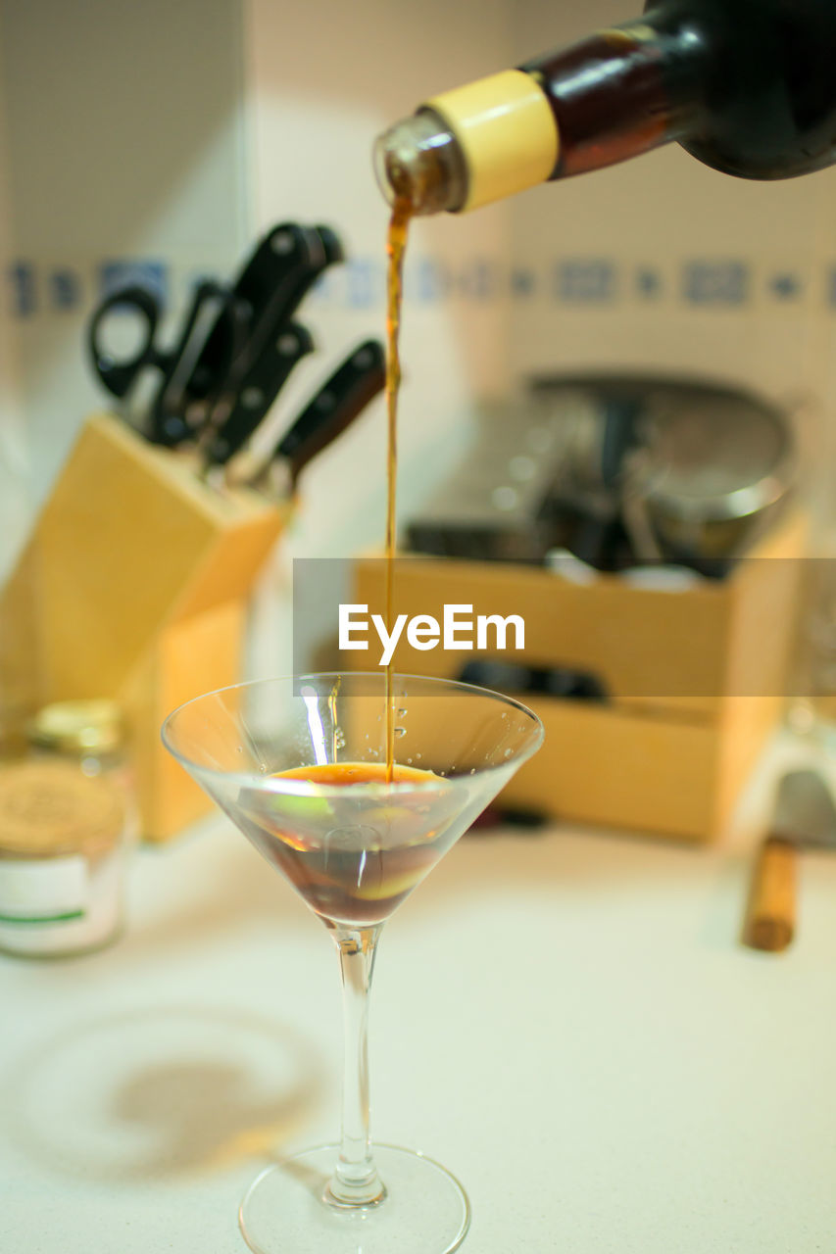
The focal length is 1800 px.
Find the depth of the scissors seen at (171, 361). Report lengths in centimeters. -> approx. 101.5 cm
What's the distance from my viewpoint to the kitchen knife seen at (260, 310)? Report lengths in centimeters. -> approx. 99.9 cm
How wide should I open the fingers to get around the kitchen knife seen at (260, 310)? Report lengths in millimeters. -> approx. 33 mm
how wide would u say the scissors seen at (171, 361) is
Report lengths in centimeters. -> approx. 8.2 cm
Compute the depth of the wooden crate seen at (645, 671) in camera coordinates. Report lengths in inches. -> approx. 42.3 in
